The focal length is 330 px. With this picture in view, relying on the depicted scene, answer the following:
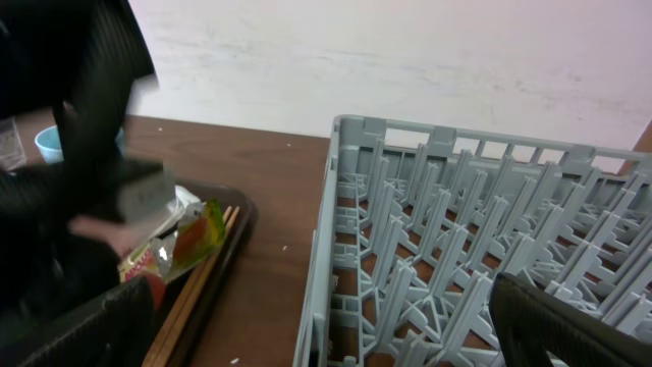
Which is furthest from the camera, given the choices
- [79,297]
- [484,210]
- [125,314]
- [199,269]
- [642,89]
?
[642,89]

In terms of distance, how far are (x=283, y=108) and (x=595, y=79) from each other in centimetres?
53.0

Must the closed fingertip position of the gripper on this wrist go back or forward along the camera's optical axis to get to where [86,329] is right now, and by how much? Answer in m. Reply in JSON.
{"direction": "back", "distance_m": 0.032}

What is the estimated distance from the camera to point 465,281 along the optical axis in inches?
12.31

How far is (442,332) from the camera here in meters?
0.270

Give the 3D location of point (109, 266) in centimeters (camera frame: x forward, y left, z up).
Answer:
(13.7, 8.9, -3.5)

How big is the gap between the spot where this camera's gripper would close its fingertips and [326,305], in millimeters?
88

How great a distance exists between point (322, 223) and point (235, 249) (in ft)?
0.483

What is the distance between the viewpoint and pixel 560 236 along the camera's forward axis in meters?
0.414

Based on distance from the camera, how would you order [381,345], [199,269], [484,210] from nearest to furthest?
[381,345] < [199,269] < [484,210]

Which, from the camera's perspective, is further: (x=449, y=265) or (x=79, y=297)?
(x=449, y=265)

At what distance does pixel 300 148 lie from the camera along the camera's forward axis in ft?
1.879

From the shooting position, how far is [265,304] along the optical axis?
291 millimetres

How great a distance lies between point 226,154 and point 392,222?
342 millimetres

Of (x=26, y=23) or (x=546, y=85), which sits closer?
(x=26, y=23)

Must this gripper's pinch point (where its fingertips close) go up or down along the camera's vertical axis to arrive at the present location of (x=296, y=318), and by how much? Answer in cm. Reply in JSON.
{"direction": "down", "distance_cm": 8.2}

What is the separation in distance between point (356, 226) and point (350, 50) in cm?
31.5

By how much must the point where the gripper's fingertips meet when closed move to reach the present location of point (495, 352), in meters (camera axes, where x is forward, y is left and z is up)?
(-0.011, -0.044, -0.009)

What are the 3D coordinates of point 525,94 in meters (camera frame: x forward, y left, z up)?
(0.563, -0.347, 0.150)

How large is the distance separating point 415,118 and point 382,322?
1.400 feet

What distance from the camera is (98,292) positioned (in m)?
0.130

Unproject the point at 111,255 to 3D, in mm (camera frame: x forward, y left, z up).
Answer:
(141, 91, -32)

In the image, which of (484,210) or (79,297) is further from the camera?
(484,210)

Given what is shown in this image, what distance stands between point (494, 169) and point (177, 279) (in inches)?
15.20

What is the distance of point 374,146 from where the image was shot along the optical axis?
454 millimetres

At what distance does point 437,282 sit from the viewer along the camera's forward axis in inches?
11.59

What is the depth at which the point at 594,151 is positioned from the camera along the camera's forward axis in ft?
1.391
